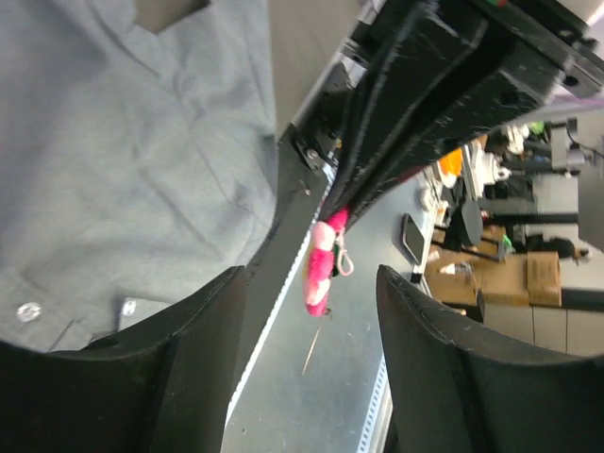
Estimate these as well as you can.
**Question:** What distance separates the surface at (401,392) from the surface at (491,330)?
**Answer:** 1.4 inches

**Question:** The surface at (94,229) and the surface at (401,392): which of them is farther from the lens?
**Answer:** The surface at (94,229)

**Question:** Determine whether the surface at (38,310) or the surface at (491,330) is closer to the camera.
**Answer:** The surface at (491,330)

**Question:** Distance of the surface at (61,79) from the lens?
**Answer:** 9.4 inches

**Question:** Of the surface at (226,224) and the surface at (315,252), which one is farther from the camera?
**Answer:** The surface at (226,224)

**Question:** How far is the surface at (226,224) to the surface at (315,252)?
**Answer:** 7.8 inches

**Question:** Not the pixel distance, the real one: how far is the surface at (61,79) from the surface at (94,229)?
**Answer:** 4.0 inches

